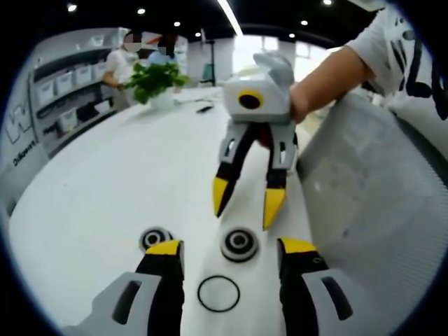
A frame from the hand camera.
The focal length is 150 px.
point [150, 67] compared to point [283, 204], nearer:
point [283, 204]
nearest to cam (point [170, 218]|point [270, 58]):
point [270, 58]
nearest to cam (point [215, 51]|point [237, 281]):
point [237, 281]
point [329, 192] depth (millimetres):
209
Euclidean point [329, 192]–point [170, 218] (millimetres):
256
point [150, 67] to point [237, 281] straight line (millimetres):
878
